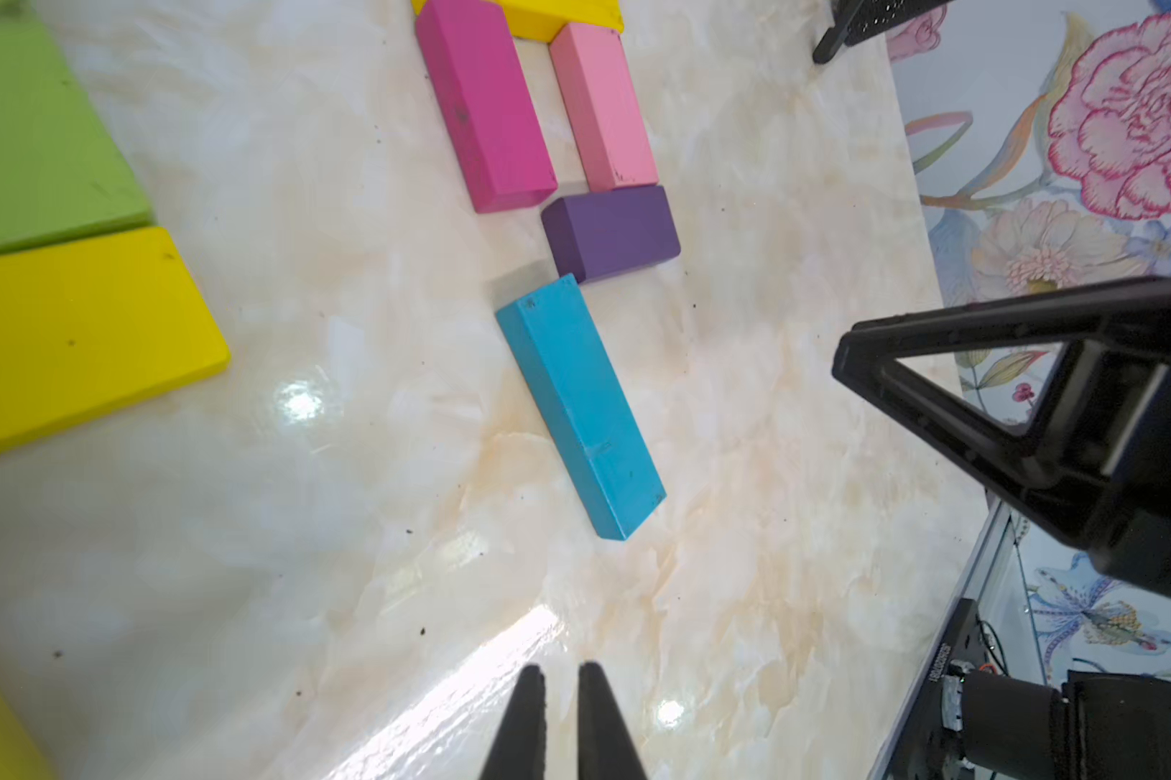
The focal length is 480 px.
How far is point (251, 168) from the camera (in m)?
0.126
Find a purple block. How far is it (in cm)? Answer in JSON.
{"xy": [611, 231], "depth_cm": 18.6}
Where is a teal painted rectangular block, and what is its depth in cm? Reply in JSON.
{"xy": [544, 321], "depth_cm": 16.2}
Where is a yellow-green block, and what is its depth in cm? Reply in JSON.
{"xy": [51, 189], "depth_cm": 9.3}
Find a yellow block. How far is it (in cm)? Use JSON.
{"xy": [36, 339], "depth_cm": 8.9}
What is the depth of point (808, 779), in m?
0.258
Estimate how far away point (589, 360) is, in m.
0.172
